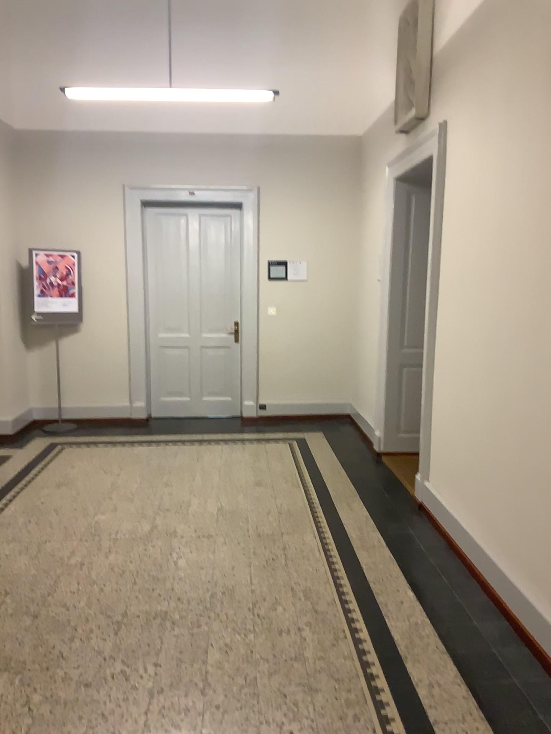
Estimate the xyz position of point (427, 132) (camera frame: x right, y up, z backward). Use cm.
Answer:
(101, 149, -401)

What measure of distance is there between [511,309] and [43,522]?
303 cm

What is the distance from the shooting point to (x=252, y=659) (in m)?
2.47

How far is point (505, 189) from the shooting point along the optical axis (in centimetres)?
293

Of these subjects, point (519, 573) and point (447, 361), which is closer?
point (519, 573)

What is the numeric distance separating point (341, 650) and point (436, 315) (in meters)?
2.05

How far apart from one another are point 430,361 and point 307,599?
5.49 feet

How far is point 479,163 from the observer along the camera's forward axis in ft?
10.6

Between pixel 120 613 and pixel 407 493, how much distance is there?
233 centimetres

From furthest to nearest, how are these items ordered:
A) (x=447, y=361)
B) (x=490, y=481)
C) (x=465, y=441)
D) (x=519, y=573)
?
(x=447, y=361)
(x=465, y=441)
(x=490, y=481)
(x=519, y=573)

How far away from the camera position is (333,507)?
4.09m

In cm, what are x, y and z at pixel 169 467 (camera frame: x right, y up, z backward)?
(-85, -88, -494)

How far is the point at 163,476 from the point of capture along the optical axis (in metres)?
4.72

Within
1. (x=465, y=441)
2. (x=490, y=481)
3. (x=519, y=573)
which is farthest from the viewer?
(x=465, y=441)

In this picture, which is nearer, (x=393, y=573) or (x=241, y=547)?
(x=393, y=573)

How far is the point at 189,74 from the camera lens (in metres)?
4.17

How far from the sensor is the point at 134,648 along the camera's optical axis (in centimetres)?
255

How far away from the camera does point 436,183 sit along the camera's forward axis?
3832 millimetres

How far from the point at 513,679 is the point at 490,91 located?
2.70 metres

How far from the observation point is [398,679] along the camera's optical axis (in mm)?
2359

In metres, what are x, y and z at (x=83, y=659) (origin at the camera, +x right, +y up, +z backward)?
(-0.77, -1.22, -2.47)

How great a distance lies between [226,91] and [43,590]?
142 inches
